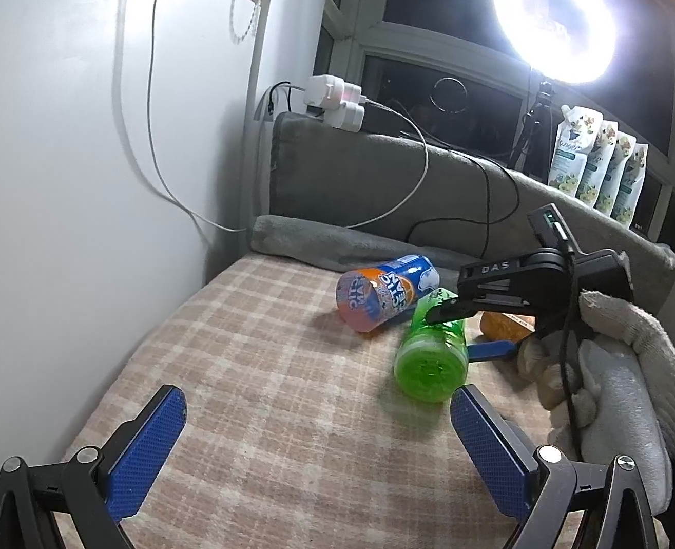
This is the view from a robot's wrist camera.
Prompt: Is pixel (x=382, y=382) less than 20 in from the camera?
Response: Yes.

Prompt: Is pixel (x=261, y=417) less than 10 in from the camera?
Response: Yes.

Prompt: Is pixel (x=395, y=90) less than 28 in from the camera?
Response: No.

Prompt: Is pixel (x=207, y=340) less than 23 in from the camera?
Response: Yes.

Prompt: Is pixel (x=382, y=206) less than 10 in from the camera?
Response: No.

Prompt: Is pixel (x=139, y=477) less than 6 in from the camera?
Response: Yes.

